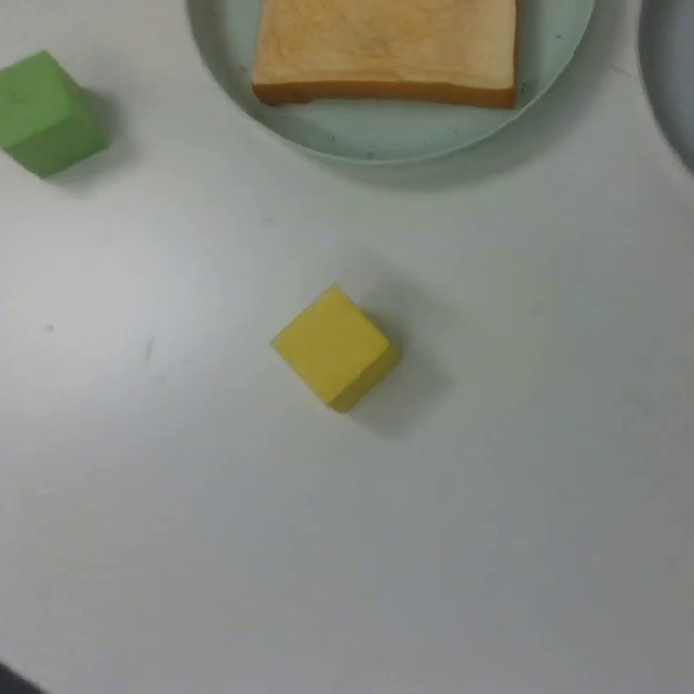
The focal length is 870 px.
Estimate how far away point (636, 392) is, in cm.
37.2
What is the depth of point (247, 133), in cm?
40.3
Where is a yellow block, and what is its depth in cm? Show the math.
Pixel: (338, 353)
Edge pixels: (300, 314), (372, 386)
Size in the image = √((372 − 300)² + (386 − 314)²) = 102 px
Real size ≈ 4.2 cm
Distance = focal length × real size ÷ size in the image = 870 × 4.2 ÷ 102 = 35.8 cm
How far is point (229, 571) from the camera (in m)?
0.36
